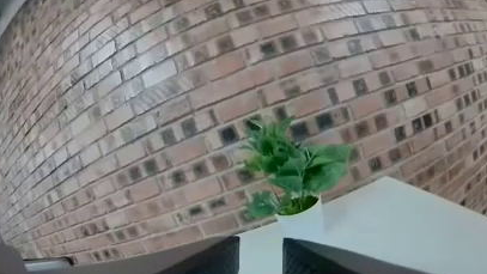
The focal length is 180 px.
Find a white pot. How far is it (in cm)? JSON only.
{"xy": [305, 225], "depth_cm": 34.6}
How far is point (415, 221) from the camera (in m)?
0.285
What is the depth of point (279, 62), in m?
0.468
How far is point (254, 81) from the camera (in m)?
0.474
